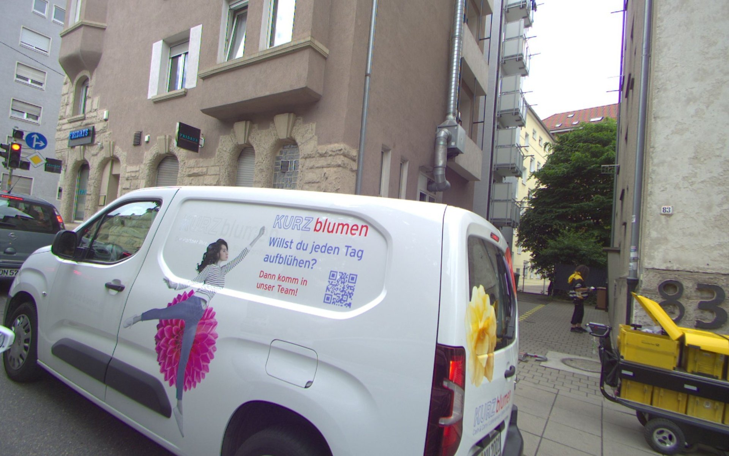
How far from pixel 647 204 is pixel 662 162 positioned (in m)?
0.59

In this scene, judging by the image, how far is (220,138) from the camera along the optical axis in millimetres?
9834

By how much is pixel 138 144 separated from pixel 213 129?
384cm

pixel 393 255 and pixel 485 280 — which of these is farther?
pixel 485 280

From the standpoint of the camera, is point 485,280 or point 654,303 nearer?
point 485,280

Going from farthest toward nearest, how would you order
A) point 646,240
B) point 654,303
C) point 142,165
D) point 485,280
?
point 142,165, point 646,240, point 654,303, point 485,280

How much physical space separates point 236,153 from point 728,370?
31.9 feet

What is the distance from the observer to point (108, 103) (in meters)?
13.4

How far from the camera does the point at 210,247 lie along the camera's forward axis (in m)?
2.23

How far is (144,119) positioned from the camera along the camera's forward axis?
12.0m

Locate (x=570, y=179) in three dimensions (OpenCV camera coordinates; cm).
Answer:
(1191, -327, 2181)

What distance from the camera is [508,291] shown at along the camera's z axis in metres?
2.12

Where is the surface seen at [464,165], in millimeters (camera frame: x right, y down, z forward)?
(3358, -2362, 12717)

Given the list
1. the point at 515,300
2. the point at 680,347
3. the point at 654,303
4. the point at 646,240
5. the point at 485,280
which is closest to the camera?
the point at 485,280

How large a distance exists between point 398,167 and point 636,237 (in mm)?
5234

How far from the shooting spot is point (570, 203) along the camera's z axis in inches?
853

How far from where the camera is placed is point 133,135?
40.3 ft

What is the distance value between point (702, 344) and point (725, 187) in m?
2.15

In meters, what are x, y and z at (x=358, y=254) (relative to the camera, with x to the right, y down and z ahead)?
(-0.04, 0.07, 1.68)

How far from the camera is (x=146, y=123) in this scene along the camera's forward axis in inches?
467

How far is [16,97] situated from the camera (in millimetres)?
27904

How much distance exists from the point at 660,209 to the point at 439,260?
4752 mm

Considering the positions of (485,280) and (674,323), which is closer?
(485,280)
